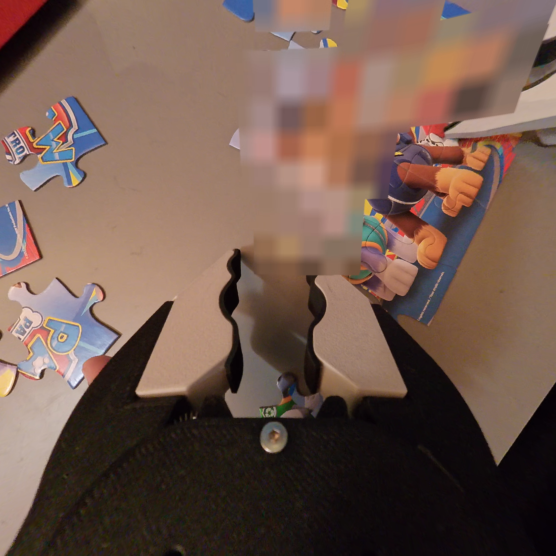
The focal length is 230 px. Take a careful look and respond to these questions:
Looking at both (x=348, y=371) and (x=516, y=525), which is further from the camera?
(x=348, y=371)

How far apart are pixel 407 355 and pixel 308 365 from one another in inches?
1.24

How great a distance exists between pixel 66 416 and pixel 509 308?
0.29m

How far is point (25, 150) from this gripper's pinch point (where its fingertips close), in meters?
0.19

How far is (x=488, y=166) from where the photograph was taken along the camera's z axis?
0.528 feet

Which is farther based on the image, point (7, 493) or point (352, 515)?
point (7, 493)

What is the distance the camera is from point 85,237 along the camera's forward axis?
15.6 cm

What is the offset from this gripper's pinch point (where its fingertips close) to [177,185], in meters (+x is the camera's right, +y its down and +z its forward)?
(-0.069, -0.049, 0.007)

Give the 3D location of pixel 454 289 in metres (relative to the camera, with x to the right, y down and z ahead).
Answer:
(0.116, 0.007, 0.153)

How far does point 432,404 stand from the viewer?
0.198ft

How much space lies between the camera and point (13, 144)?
0.528 ft

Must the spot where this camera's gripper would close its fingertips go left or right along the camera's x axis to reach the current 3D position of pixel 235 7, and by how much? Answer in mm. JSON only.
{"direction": "left", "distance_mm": 31}

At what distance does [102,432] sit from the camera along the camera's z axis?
0.178ft

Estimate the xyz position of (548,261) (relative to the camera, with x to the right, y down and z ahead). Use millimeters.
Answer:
(180, -11, 155)

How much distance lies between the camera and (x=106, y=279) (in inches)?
6.04

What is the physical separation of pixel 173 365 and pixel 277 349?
8.8 cm

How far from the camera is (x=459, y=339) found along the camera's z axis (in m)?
0.15

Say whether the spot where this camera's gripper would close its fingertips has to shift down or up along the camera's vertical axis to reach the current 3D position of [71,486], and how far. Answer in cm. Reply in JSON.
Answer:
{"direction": "down", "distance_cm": 5.6}

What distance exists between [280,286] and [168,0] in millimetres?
227

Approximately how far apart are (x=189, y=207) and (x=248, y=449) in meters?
0.15

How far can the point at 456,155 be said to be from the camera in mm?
162

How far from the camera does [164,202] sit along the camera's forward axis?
0.16 metres

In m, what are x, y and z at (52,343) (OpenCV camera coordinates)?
(-0.144, 0.041, 0.149)

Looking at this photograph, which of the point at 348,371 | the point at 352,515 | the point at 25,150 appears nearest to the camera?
the point at 352,515

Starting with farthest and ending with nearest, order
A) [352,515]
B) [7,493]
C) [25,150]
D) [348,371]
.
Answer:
[25,150]
[7,493]
[348,371]
[352,515]

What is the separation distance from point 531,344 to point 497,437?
0.06 meters

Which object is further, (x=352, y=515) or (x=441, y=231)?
(x=441, y=231)
